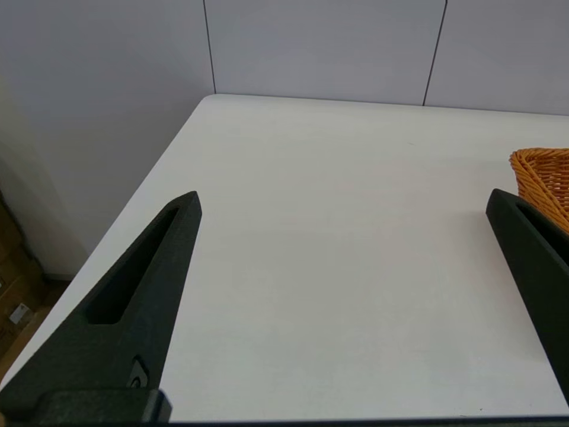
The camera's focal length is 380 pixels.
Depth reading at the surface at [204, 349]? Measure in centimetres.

About 31.7 cm

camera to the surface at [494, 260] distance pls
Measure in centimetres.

About 39.2 cm

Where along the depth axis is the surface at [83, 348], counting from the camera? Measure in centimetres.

About 7.0 cm

